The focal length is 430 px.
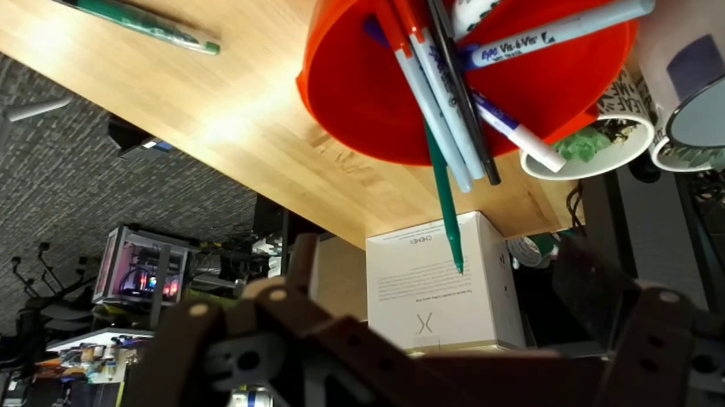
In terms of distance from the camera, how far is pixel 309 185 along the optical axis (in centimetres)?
45.0

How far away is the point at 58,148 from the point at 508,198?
2488 millimetres

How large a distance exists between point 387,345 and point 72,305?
457.9 cm

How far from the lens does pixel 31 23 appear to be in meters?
0.261

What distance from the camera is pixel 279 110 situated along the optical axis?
33.8 cm

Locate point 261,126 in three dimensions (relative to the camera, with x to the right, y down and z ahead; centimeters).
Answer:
(-8.4, -6.4, 35.8)

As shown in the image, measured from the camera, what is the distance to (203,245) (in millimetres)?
3565

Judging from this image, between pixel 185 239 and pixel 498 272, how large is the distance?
333.2 centimetres

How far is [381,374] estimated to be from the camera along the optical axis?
80mm

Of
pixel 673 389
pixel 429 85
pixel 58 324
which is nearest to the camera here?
pixel 673 389

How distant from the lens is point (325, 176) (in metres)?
0.435

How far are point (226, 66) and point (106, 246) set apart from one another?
3534mm

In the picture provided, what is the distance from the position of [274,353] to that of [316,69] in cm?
13.2

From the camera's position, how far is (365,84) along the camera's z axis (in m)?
0.248

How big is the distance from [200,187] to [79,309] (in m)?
2.104

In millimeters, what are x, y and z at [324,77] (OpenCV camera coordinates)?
(-19, -63, 214)

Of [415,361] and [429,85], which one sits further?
[429,85]

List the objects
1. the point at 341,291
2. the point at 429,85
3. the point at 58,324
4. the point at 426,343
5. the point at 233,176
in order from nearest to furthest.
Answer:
1. the point at 429,85
2. the point at 233,176
3. the point at 426,343
4. the point at 341,291
5. the point at 58,324

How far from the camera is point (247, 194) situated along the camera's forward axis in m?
2.737

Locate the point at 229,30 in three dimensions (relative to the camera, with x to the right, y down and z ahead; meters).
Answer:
(-0.083, -0.108, 0.269)

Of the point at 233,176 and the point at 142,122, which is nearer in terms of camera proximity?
the point at 142,122

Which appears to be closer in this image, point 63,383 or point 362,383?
point 362,383

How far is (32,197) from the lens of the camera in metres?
2.750
